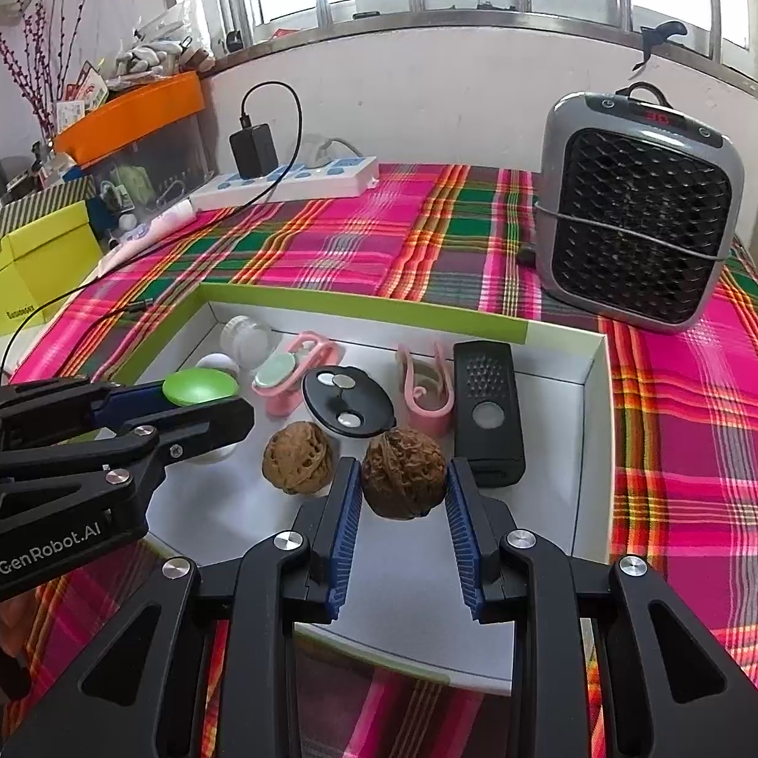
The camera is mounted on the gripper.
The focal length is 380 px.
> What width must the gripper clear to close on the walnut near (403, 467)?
About 1.0 inches
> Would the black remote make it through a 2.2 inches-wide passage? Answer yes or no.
Yes
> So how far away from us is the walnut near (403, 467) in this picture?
About 4.3 inches
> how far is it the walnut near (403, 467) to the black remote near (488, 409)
About 2.1 inches
